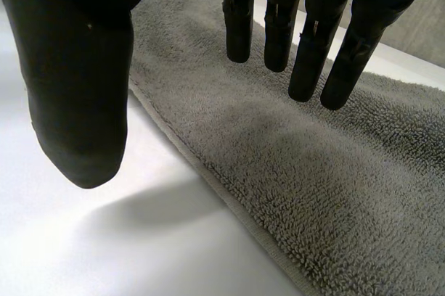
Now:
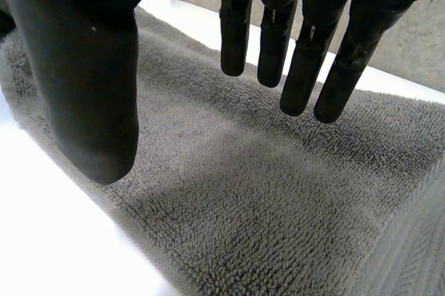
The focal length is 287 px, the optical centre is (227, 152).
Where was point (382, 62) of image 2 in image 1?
out of view
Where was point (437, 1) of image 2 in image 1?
out of view
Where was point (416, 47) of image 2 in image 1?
out of view
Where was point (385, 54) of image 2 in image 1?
out of view
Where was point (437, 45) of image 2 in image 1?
out of view
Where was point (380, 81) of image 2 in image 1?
out of view
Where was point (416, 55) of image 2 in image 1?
out of view
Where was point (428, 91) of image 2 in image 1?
out of view
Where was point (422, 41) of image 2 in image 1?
out of view
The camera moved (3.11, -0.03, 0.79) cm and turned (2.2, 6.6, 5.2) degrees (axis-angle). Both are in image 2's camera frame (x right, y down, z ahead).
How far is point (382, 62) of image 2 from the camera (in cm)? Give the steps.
Match in image 1: out of view, so can't triangulate
Depth by eye ~ 58.9 cm
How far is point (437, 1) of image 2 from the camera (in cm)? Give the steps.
Match in image 1: out of view, so can't triangulate
Depth by eye ~ 50.5 cm
